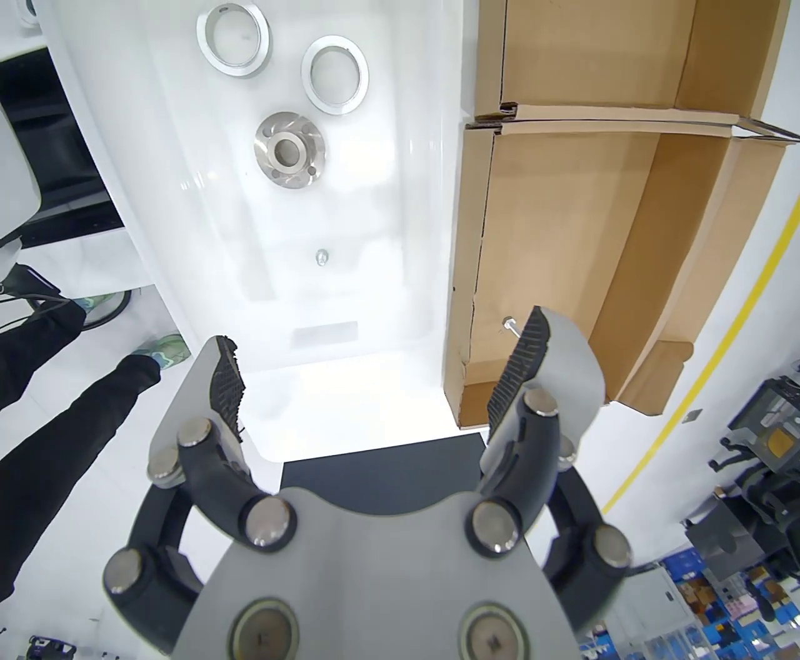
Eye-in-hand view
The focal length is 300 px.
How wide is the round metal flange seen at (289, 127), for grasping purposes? The real width of the round metal flange seen at (289, 127) is roughly 5.6 cm.
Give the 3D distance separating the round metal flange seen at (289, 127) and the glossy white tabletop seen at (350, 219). A string stretched from the round metal flange seen at (289, 127) to the glossy white tabletop seen at (350, 219) would measure 8.7 cm.
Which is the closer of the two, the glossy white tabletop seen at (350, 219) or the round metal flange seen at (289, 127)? Of the glossy white tabletop seen at (350, 219) and the round metal flange seen at (289, 127), the shallower in depth is the round metal flange.
